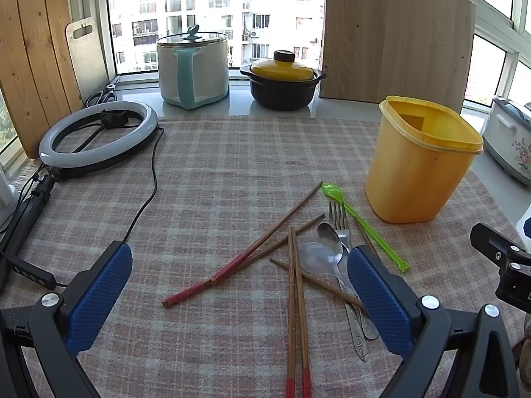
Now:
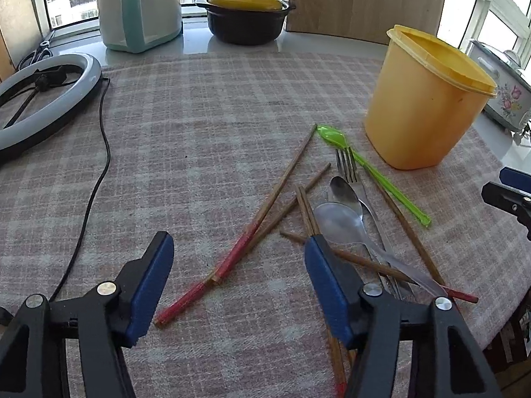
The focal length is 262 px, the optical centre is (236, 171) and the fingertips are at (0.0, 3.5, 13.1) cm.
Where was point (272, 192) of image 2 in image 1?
[269, 230]
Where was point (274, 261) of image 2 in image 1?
[260, 278]
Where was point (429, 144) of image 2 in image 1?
[413, 201]
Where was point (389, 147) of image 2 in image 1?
[379, 203]
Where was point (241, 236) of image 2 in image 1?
[238, 255]
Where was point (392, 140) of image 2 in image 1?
[381, 197]
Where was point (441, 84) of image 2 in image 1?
[415, 146]
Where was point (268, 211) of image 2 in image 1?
[262, 242]
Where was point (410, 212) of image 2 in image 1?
[389, 258]
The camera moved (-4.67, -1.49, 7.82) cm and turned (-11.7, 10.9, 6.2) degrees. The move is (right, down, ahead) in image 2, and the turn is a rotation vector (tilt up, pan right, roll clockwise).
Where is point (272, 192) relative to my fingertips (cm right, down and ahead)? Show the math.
Match in image 1: (269, 230)
Lens distortion: small
With the camera's turn undone = (269, 230) rotated by (11.7, -10.9, -6.2) degrees = (222, 174)
Parallax in x = 222 - 272 = -50 px
Pixels from centre = 222 - 236 = -14 px
Depth = (focal length × move right - pixels from centre × move ahead) / parallax = (262 × (-4.67) - (-14) × 7.82) / (-50) = (-1223.54 - (-109.48)) / (-50) = -1114.06 / (-50) = 22.3 cm
Right of the camera = (x - centre x) × depth / focal length = (272 - 236) × 22.3 / 262 = 3.1 cm
Down from the camera = (y - centre y) × depth / focal length = (192 - 171) × 22.3 / 262 = 1.8 cm
From the fingertips = (right, down, depth) - fingertips = (3.1, 1.8, 22.3) - (0.0, 3.5, 13.1) = (3.1, -1.7, 9.2) cm
Between the fingers? no
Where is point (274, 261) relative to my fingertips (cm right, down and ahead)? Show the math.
Match in image 1: (260, 278)
Lens distortion: small
With the camera's turn undone = (260, 278) rotated by (11.7, -10.9, -6.2) degrees = (218, 219)
Parallax in x = 218 - 274 = -56 px
Pixels from centre = 218 - 236 = -18 px
Depth = (focal length × move right - pixels from centre × move ahead) / parallax = (262 × (-4.67) - (-18) × 7.82) / (-56) = (-1223.54 - (-140.76)) / (-56) = -1082.78 / (-56) = 19.3 cm
Right of the camera ≈ 3.0 cm
Down from the camera ≈ 6.9 cm
From the fingertips = (right, down, depth) - fingertips = (3.0, 6.9, 19.3) - (0.0, 3.5, 13.1) = (3.0, 3.4, 6.2) cm
Between the fingers? no
